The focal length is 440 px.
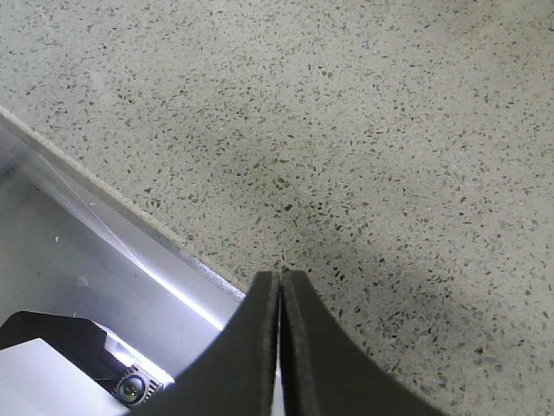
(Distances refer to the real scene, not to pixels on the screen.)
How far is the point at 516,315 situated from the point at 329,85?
0.14m

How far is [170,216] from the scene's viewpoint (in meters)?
0.20

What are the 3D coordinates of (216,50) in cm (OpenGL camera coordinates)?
(-3.3, 8.7, -24.4)

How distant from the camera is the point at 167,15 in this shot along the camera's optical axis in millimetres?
253

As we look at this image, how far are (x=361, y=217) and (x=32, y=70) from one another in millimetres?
188

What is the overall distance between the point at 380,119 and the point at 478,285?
0.09 m

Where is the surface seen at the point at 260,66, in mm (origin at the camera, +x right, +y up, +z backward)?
(-9, 77, -240)

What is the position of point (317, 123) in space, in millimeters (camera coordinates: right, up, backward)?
(21, 43, -226)

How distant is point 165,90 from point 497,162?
171 millimetres

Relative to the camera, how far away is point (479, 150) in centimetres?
22.1

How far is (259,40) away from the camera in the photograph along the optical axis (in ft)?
0.81

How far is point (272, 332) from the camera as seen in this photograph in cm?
8.4

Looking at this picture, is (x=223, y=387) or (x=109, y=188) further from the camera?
(x=109, y=188)

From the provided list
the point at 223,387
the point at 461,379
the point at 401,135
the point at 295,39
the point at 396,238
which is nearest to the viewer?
the point at 223,387

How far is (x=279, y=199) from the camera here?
8.20 inches

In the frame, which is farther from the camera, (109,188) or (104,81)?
(104,81)

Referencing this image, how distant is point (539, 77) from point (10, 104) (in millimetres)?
278

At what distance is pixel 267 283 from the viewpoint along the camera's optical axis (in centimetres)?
10.4

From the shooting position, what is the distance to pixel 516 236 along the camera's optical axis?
203 mm

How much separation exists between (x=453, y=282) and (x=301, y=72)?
130 mm

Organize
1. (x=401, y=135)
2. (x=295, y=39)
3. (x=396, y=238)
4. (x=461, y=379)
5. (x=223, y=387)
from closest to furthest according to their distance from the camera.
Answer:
(x=223, y=387) < (x=461, y=379) < (x=396, y=238) < (x=401, y=135) < (x=295, y=39)

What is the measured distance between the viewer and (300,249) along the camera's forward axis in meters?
0.20

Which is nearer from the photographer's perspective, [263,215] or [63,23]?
[263,215]
